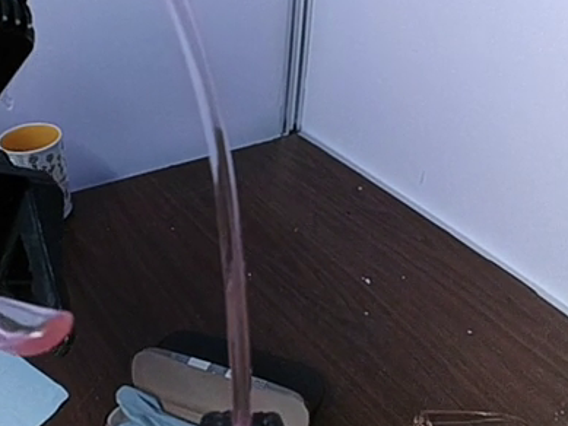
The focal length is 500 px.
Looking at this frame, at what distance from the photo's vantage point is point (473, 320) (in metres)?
0.548

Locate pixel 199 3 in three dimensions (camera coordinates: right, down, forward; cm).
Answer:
(-13.0, -32.9, 72.4)

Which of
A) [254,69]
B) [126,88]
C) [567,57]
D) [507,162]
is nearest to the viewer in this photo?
[567,57]

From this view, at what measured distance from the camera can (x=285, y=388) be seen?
14.83 inches

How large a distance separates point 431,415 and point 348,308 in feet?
0.522

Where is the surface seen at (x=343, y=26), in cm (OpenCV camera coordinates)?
(10.4, -30.7, 78.2)

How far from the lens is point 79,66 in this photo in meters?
0.653

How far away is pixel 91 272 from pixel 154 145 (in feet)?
0.989

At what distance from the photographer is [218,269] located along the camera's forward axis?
1.931 feet

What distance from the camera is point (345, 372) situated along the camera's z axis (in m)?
0.476

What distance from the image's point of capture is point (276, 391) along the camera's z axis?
0.372 m

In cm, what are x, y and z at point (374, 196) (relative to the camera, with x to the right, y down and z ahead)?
(13.9, -2.5, 75.3)

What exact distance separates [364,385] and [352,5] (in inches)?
22.86

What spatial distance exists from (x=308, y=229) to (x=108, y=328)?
0.297 metres

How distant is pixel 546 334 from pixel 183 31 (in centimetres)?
65.2

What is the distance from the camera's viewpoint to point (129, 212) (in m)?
0.663

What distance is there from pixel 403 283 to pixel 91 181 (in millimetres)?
494

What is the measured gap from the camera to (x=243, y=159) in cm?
81.3

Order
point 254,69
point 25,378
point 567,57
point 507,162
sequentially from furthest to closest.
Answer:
point 254,69, point 507,162, point 567,57, point 25,378

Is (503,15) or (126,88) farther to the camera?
(126,88)

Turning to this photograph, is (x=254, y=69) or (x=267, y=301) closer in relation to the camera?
(x=267, y=301)

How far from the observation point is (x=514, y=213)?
0.624m

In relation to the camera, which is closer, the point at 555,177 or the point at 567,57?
the point at 567,57
